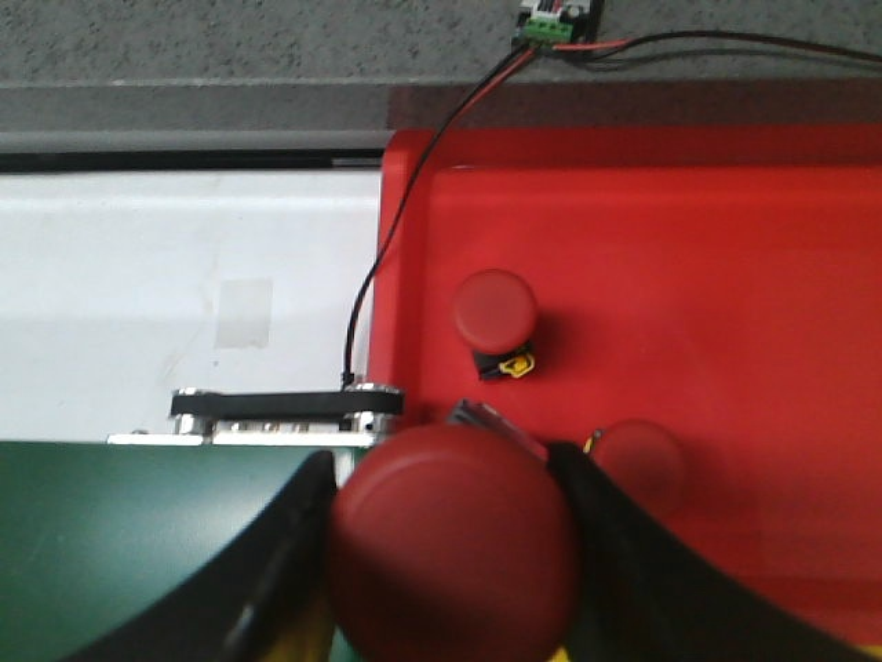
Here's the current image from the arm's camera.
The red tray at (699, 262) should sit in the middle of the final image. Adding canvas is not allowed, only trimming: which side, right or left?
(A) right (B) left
B
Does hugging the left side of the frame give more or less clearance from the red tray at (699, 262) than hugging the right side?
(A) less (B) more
B
